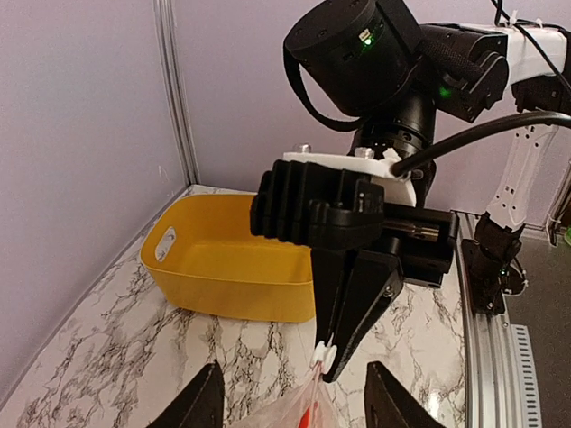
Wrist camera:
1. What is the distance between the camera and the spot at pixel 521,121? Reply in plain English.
Along the camera's viewing axis, the spot at pixel 521,121 is 89 mm out.
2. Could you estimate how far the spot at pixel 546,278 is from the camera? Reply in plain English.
The spot at pixel 546,278 is at a depth of 482 mm.
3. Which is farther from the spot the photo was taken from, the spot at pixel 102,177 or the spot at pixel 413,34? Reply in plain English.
In terms of distance to the camera, between the spot at pixel 102,177 and the spot at pixel 413,34 the larger belongs to the spot at pixel 102,177.
